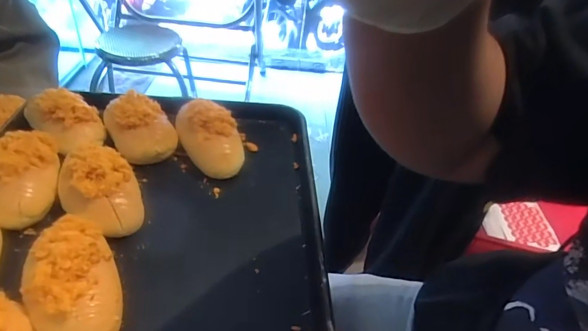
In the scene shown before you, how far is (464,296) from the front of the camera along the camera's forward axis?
1.191ft

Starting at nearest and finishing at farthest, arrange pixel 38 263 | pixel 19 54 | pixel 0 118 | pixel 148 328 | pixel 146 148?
pixel 38 263 < pixel 148 328 < pixel 146 148 < pixel 0 118 < pixel 19 54

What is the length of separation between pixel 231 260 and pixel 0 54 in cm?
70.8

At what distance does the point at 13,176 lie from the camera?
0.392 metres

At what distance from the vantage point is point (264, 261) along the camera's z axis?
41.3cm

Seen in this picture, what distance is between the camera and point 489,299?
33.9cm

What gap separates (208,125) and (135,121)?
9.4 cm

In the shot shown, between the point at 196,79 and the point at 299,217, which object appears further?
the point at 196,79

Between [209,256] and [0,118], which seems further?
[0,118]

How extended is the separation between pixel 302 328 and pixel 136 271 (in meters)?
0.170

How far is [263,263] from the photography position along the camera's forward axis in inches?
16.21

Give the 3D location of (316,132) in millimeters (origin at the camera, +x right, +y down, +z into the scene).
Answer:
(98, -155, 1832)

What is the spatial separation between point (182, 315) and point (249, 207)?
0.145 metres

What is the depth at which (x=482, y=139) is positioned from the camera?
0.275m

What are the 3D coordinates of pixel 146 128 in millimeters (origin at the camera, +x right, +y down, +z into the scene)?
(-189, -48, 485)

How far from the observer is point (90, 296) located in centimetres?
31.4

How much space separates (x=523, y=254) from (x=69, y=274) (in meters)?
0.420

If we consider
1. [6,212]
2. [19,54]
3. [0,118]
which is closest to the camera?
[6,212]

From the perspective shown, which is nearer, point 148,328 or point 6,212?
point 148,328

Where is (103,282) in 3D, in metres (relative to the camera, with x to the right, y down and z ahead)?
(-0.164, 0.100, 0.328)

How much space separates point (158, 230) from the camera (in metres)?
0.424

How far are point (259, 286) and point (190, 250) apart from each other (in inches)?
3.28

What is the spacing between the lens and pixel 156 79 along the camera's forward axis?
84.69 inches
